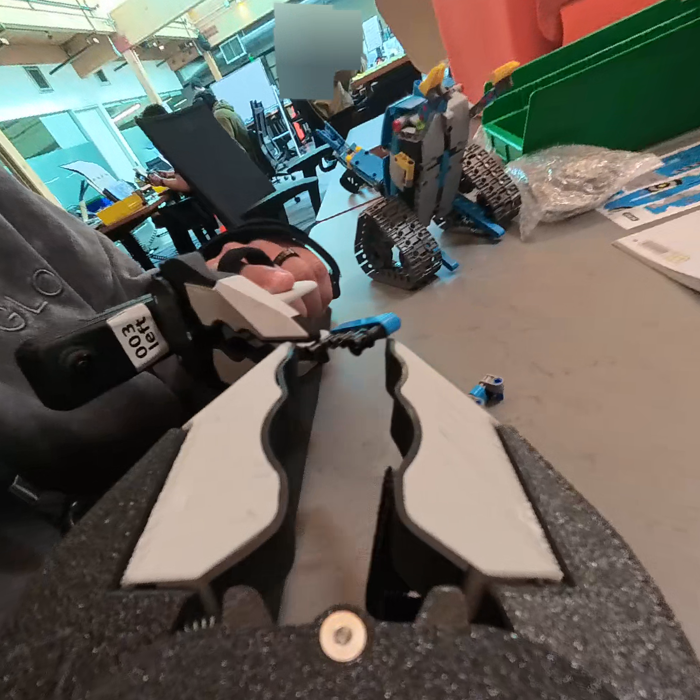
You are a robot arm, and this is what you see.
How far is the spot at (306, 584) from me, looking through this camera?
A) 0.31 m B) 0.20 m

B) 0.20 m

depth of the spot at (563, 391)
A) 0.24 m B) 0.08 m C) 0.13 m

A) 0.24 m

Is it the case that the spot at (698, 565) is closer to the camera than the spot at (194, 474)?
A) Yes B) No

B) No

Estimate depth: the spot at (354, 116).
A) 1.52 m B) 2.98 m C) 0.77 m D) 5.87 m

B) 2.98 m

Please report the distance between the lens and the spot at (4, 206).
A) 0.59 m B) 0.33 m

B) 0.33 m

